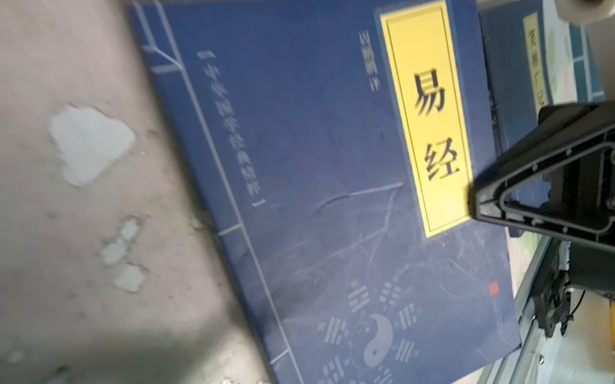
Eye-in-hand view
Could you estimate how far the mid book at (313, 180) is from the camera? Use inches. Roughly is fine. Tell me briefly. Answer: Roughly 5in.
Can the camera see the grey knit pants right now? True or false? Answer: False
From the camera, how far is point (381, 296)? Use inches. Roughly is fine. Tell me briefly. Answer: About 5in.
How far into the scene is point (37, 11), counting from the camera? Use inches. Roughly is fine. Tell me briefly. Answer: Estimated at 4in.
